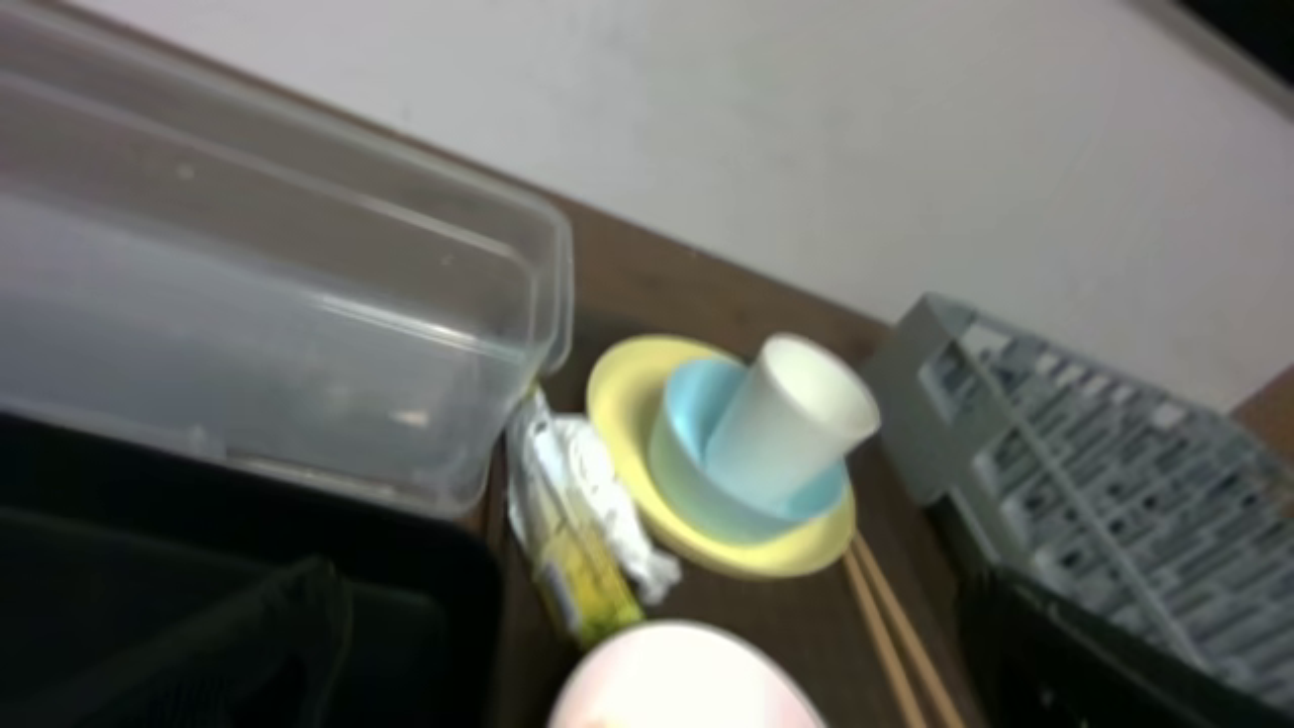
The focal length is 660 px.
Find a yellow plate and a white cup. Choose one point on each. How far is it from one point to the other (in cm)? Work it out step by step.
Yellow plate: pixel (631, 373), depth ≈ 44.1 cm
White cup: pixel (801, 413), depth ≈ 33.6 cm
Gap in the image plane ≈ 9.2 cm
Depth gap = 44.1 - 33.6 = 10.5 cm
Straight-line distance = √(gap in the image plane² + depth gap²) = √(9.2² + 10.5²) = 14.0 cm
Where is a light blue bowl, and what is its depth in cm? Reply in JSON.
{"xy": [716, 508], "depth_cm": 34.4}
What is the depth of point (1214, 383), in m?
0.874
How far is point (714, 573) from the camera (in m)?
0.353
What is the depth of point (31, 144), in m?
0.305
